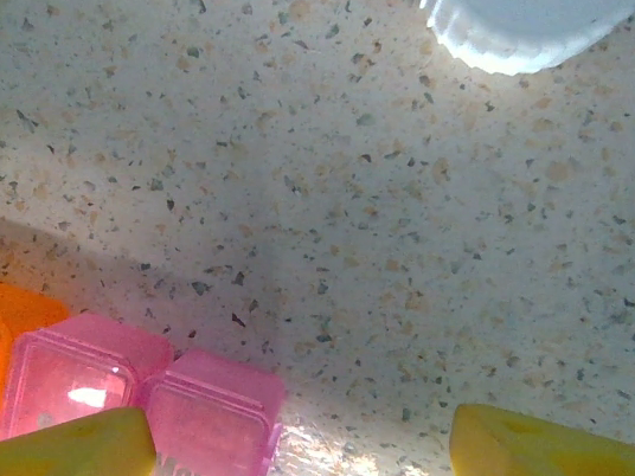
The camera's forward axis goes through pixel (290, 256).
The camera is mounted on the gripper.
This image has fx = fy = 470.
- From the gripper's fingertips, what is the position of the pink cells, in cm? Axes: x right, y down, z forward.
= (-4.3, -1.0, 0.2)
